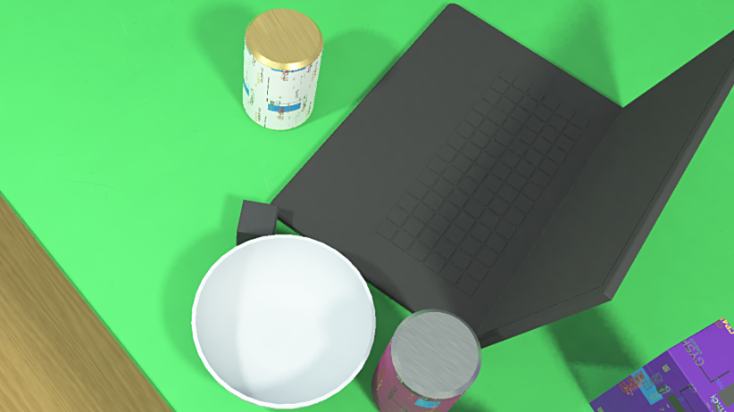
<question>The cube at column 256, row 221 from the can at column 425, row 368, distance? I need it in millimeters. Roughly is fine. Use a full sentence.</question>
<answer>The 3D distance between the cube at column 256, row 221 and the can at column 425, row 368 comes to 223 millimetres.</answer>
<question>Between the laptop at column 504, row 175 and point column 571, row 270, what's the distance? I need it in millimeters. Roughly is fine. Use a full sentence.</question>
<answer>In the real scene, the laptop at column 504, row 175 and point column 571, row 270 are separated by 212 millimetres, point to point.</answer>
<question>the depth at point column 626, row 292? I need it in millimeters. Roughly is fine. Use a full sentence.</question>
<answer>Judging by eye, point column 626, row 292 is 834 millimetres from the camera.</answer>
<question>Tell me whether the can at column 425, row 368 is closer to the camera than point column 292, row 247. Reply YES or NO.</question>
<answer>YES</answer>
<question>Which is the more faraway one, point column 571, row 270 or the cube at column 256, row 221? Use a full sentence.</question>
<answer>Of point column 571, row 270 and the cube at column 256, row 221, the one farther from the camera is the cube at column 256, row 221.</answer>
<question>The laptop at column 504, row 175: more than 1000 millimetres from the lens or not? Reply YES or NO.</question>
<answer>NO</answer>
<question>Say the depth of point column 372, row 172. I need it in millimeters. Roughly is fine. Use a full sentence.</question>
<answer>Judging by eye, point column 372, row 172 is 841 millimetres from the camera.</answer>
